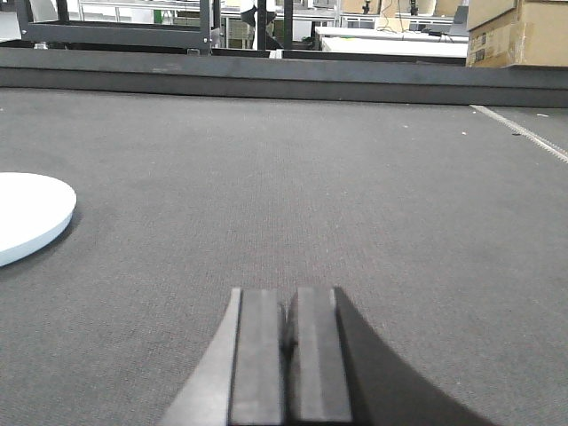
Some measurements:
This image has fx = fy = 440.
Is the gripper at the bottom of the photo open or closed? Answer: The gripper looks closed, with its fingers together.
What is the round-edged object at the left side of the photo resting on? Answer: The dark grey flat surface
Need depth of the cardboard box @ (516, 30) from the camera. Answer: 891 mm
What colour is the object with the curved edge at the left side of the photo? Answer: It is white.
